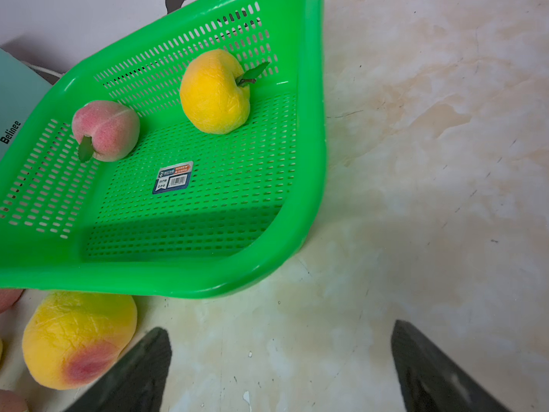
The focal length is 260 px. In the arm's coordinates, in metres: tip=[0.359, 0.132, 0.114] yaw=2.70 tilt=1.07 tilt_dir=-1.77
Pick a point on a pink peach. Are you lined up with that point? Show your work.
Pink peach: pixel (103, 120)
Going straight down, the gripper lands at: (340, 353)
Offset right in the picture ≈ -0.259 m
Offset up in the picture ≈ 0.237 m
Picture right, in the arm's axes = (cos(yaw), sin(yaw)) = (cos(2.70), sin(2.70)) = (-0.904, 0.427)
Picture up, in the arm's axes = (-sin(yaw), cos(yaw)) = (-0.427, -0.904)
Move = offset right · picture right + offset up · picture up = -0.259 · (-0.904, 0.427) + 0.237 · (-0.427, -0.904) = (0.133, -0.325) m
Target = tip + move = (0.359, 0.132) + (0.133, -0.325) = (0.492, -0.193) m
Length of the move = √(0.133² + (-0.325)²) = 0.351 m
Lined up (within 0.02 m)? 0.351 ≥ 0.02, so no
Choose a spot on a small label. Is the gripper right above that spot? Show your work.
Small label: pixel (172, 179)
Going straight down, the gripper lands at: (340, 353)
Offset right in the picture ≈ -0.178 m
Offset up in the picture ≈ 0.169 m
Picture right, in the arm's axes = (cos(yaw), sin(yaw)) = (cos(2.70), sin(2.70)) = (-0.904, 0.427)
Picture up, in the arm's axes = (-sin(yaw), cos(yaw)) = (-0.427, -0.904)
Move = offset right · picture right + offset up · picture up = -0.178 · (-0.904, 0.427) + 0.169 · (-0.427, -0.904) = (0.089, -0.229) m
Target = tip + move = (0.359, 0.132) + (0.089, -0.229) = (0.448, -0.097) m
Length of the move = √(0.089² + (-0.229)²) = 0.246 m
Lined up (within 0.02 m)? 0.246 ≥ 0.02, so no
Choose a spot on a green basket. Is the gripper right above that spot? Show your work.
Green basket: pixel (70, 225)
Going straight down, the gripper lands at: (340, 353)
Offset right in the picture ≈ -0.316 m
Offset up in the picture ≈ 0.128 m
Picture right, in the arm's axes = (cos(yaw), sin(yaw)) = (cos(2.70), sin(2.70)) = (-0.904, 0.427)
Picture up, in the arm's axes = (-sin(yaw), cos(yaw)) = (-0.427, -0.904)
Move = offset right · picture right + offset up · picture up = -0.316 · (-0.904, 0.427) + 0.128 · (-0.427, -0.904) = (0.231, -0.251) m
Target = tip + move = (0.359, 0.132) + (0.231, -0.251) = (0.590, -0.119) m
Length of the move = √(0.231² + (-0.251)²) = 0.341 m
Lined up (within 0.02 m)? 0.341 ≥ 0.02, so no
